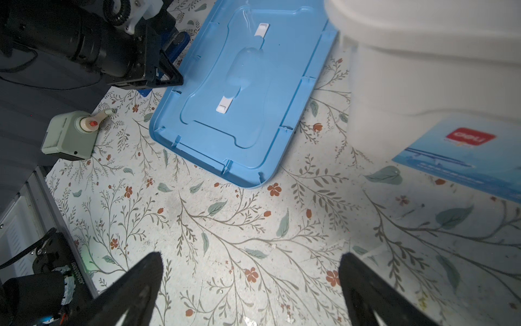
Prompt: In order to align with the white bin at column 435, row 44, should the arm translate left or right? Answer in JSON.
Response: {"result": "right"}

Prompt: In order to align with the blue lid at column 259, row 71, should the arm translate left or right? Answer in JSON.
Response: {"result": "right"}

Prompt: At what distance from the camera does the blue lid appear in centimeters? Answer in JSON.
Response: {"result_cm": 29}

